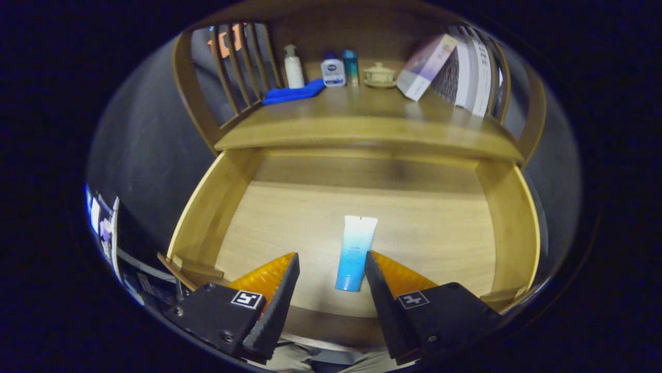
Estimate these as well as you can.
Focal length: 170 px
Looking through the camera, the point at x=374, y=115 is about 217 mm away.
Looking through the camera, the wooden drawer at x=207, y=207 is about 206 mm away.
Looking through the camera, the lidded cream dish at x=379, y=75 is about 296 mm away.
